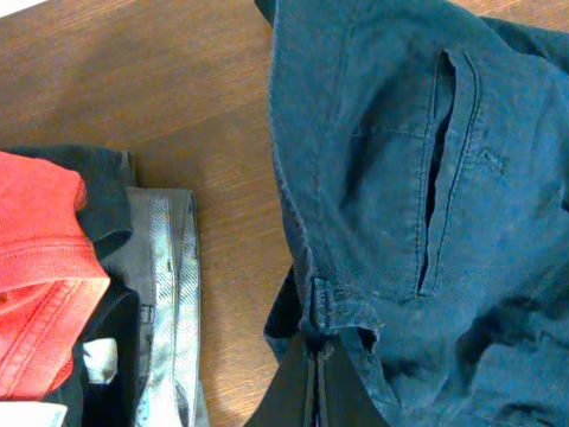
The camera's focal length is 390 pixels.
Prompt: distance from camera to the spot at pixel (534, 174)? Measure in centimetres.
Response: 25.2cm

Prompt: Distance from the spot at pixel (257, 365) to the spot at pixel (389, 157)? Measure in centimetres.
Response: 18.6cm

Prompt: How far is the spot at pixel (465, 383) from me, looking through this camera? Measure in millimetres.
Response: 250mm

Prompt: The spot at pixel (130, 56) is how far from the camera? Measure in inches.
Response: 13.2in

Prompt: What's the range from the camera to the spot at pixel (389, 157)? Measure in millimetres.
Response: 260mm

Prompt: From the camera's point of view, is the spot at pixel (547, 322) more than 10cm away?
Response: yes

